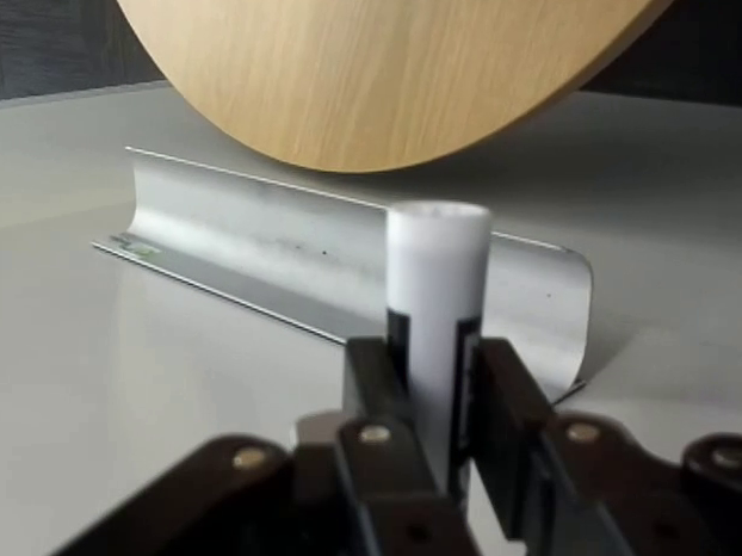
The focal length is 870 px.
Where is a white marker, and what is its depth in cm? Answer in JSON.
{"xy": [437, 230], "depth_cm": 15.7}
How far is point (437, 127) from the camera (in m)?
0.61
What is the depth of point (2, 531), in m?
0.26
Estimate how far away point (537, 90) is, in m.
0.55
